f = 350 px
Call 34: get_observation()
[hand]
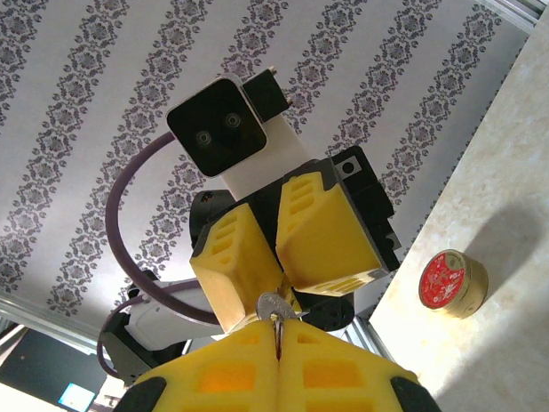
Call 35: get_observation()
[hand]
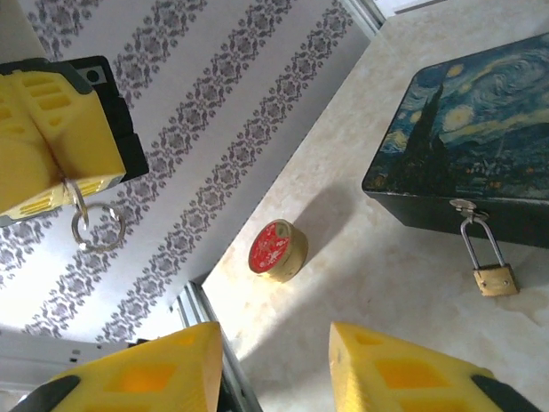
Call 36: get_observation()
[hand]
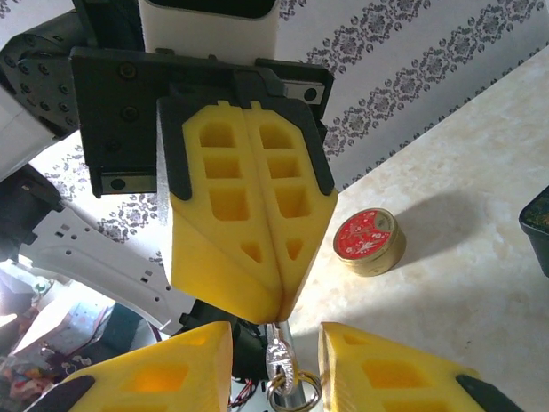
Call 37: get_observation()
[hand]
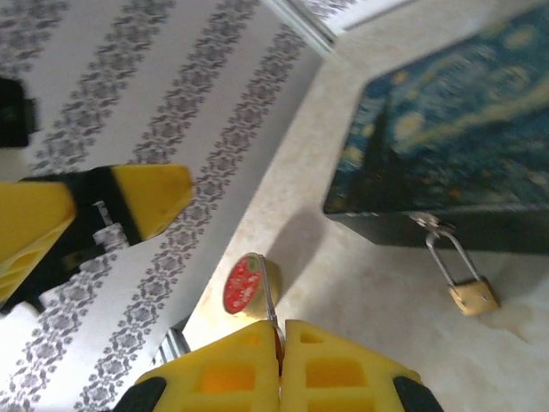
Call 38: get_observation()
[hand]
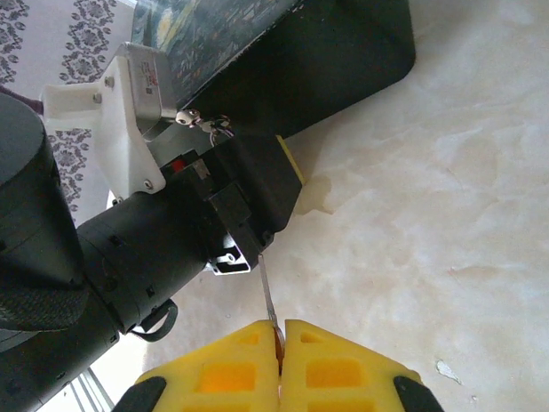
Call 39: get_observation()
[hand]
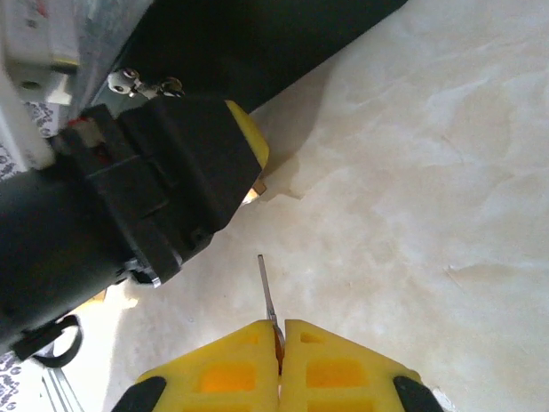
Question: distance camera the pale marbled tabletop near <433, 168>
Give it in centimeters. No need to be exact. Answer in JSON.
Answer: {"result_cm": 13}

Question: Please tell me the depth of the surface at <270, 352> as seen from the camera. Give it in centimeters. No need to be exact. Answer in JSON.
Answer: {"result_cm": 7}

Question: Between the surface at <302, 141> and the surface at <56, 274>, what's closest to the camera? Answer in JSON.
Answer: {"result": "surface at <56, 274>"}

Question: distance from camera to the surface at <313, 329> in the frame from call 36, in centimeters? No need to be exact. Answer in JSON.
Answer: {"result_cm": 49}

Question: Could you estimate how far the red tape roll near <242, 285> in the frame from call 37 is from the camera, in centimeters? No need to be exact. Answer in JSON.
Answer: {"result_cm": 51}

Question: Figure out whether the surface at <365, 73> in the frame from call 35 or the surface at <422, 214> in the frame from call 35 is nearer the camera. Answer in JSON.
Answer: {"result": "surface at <422, 214> in the frame from call 35"}

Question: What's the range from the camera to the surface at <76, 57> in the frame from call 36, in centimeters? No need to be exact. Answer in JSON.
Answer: {"result_cm": 11}

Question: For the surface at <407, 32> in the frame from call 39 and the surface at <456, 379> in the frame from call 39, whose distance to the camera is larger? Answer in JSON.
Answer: {"result": "surface at <407, 32> in the frame from call 39"}

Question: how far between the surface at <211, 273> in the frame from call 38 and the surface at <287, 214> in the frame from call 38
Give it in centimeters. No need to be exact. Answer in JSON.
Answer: {"result_cm": 15}

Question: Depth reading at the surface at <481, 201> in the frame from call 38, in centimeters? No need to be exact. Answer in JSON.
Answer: {"result_cm": 16}

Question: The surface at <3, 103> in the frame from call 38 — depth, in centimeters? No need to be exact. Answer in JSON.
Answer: {"result_cm": 10}

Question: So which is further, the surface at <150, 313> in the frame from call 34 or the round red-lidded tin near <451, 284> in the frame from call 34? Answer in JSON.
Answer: {"result": "round red-lidded tin near <451, 284> in the frame from call 34"}

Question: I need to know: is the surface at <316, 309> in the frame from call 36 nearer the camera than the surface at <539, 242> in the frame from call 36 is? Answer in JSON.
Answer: {"result": false}

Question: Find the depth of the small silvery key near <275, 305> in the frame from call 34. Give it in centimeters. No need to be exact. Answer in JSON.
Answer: {"result_cm": 10}

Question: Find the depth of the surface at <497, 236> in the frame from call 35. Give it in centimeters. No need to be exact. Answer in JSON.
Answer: {"result_cm": 33}

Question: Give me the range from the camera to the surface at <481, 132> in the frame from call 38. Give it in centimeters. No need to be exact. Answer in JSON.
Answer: {"result_cm": 16}

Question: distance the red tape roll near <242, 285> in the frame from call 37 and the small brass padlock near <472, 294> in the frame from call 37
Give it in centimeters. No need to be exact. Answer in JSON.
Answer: {"result_cm": 32}

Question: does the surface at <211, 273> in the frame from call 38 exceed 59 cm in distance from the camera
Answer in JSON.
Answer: {"result": false}

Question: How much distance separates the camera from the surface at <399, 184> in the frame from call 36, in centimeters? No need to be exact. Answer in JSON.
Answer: {"result_cm": 60}

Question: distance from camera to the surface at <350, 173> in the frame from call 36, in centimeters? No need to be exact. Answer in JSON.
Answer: {"result_cm": 75}

